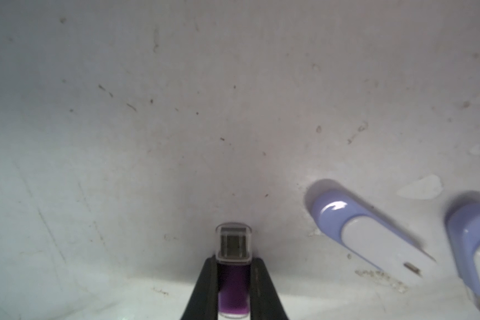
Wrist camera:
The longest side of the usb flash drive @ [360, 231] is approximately 5.8 cm.
